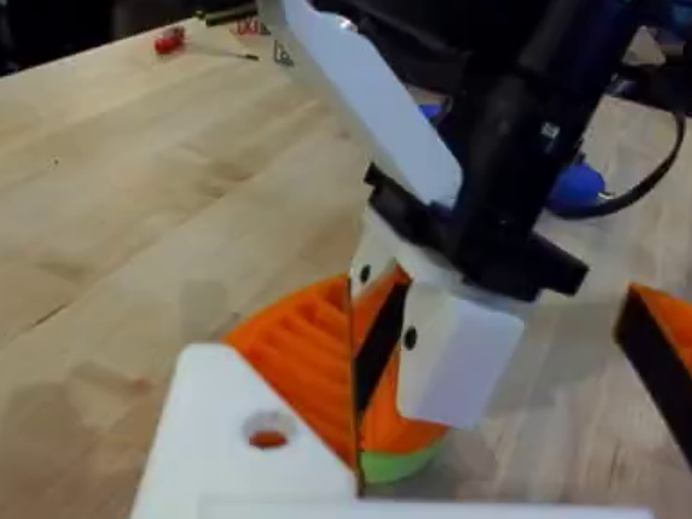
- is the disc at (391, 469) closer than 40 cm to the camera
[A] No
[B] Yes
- [B] Yes
